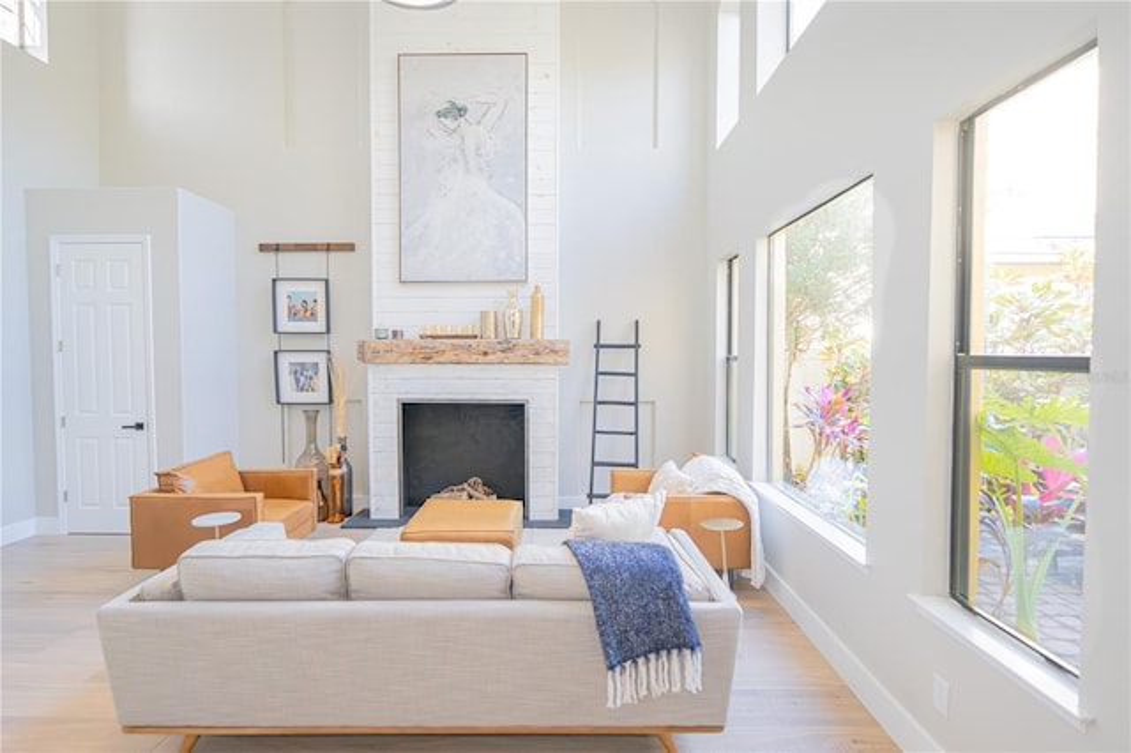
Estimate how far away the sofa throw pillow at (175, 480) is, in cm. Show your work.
Edge pixels: (156, 481), (195, 481)
True span ≈ 26.4 cm
Span in the image = 195 − 156 = 39 px
Focal length ≈ 620 px
Distance = focal length × true span / span in the image = 620 × 26.4 / 39 = 419.7 cm
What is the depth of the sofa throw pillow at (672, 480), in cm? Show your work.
Edge pixels: (648, 486), (692, 486)
True span ≈ 30.4 cm
Span in the image = 692 − 648 = 44 px
Distance = focal length × true span / span in the image = 620 × 30.4 / 44 = 428.4 cm
